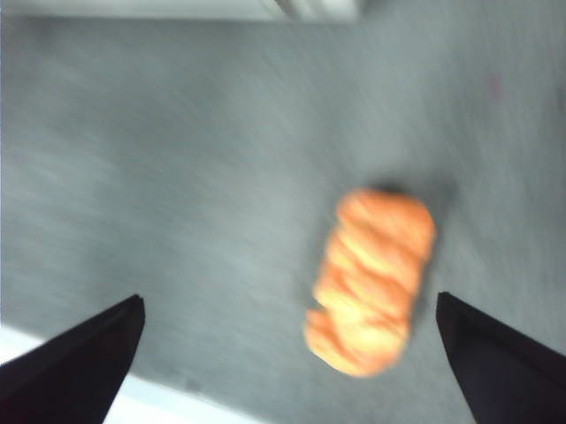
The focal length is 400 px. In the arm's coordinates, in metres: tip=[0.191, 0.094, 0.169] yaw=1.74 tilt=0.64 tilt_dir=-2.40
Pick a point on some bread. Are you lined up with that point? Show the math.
Bread: pixel (371, 281)
Spot straight below the gripper: (364, 291)
Gap right in the picture ≈ 0.004 m
Gap up in the picture ≈ 0.005 m
Picture right, in the arm's axes = (cos(yaw), sin(yaw)) = (cos(1.74), sin(1.74)) = (-0.168, 0.986)
Picture up, in the arm's axes = (-sin(yaw), cos(yaw)) = (-0.986, -0.168)
Move = gap right × picture right + gap up × picture up = 0.004 × (-0.168, 0.986) + 0.005 × (-0.986, -0.168) = (-0.006, 0.003) m
Target = tip + move = (0.191, 0.094) + (-0.006, 0.003) = (0.185, 0.097) m
Length of the move = √((-0.006)² + 0.003²) = 0.007 m
Lined up (within 0.02 m)? 0.007 < 0.02, so yes
